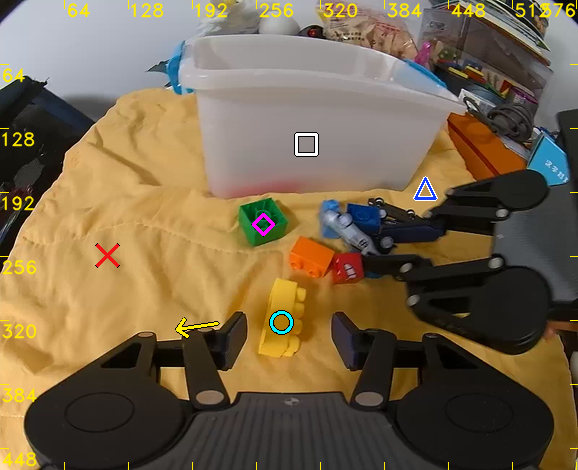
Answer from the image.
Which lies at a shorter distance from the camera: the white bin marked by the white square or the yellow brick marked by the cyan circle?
yellow brick

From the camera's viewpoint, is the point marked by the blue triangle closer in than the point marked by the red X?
No.

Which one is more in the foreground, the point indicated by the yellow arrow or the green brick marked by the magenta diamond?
point indicated by the yellow arrow

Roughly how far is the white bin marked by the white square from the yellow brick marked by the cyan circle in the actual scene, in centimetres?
15.7

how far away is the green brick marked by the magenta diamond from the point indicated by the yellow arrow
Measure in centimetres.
11.2

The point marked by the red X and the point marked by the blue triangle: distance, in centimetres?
36.7

